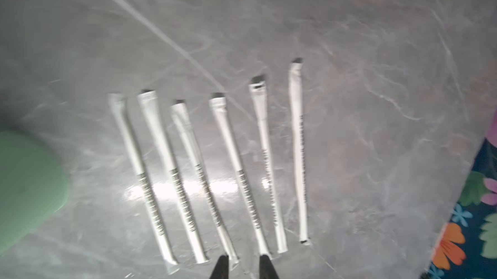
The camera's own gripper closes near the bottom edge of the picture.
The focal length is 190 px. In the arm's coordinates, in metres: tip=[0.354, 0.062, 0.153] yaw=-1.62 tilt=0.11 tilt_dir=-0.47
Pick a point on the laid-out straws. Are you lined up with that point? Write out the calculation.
Laid-out straws: at (176, 184)
Spot straight below the gripper: (234, 160)
Offset right in the image: about -0.072 m
Offset up in the image: about -0.030 m
Image right, in the arm's axes = (cos(yaw), sin(yaw)) = (cos(-1.62), sin(-1.62)) = (-0.049, -0.999)
Image up, in the arm's axes = (-sin(yaw), cos(yaw)) = (0.999, -0.049)
Move = offset right * image right + offset up * image up = -0.072 * (-0.049, -0.999) + (-0.030) * (0.999, -0.049) = (-0.026, 0.073) m
Goal = tip + move = (0.354, 0.062) + (-0.026, 0.073) = (0.328, 0.135) m
Length of the move = sqrt((-0.026)^2 + 0.073^2) = 0.077 m
Lined up (within 0.02 m)? 0.077 >= 0.02, so no
